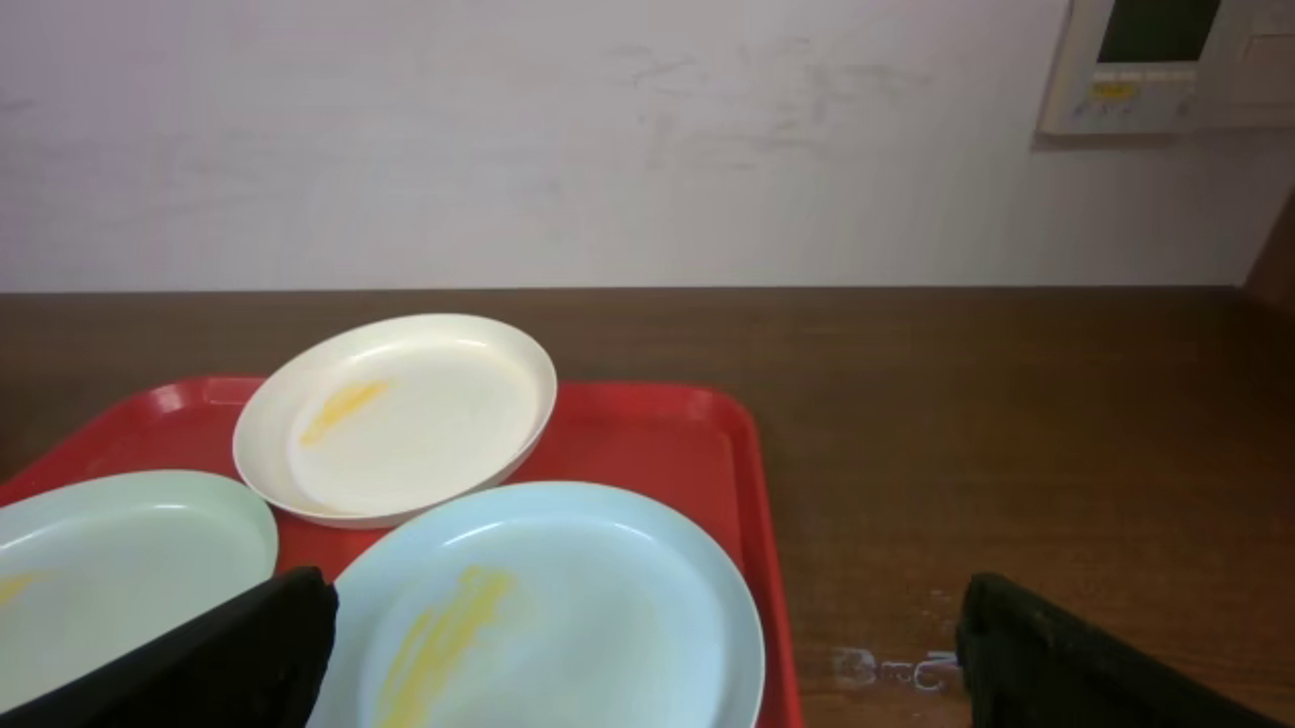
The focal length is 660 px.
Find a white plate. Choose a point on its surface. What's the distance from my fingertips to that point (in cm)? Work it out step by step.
Where the fingertips would meet: at (640, 602), depth: about 9.5 cm
White plate: at (397, 413), depth: about 41.3 cm
Ahead = object depth - fingertip depth = 41.3 - 9.5 = 31.8 cm
Right of the fingertips: about -15.3 cm
Down from the fingertips: about -0.2 cm
Straight-line distance = sqrt(ahead^2 + right^2 + down^2) = sqrt(31.8^2 + (-15.3)^2 + (-0.2)^2) = 35.3 cm
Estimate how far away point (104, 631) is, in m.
0.286
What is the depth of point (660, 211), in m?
0.591
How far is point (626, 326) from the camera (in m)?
0.553
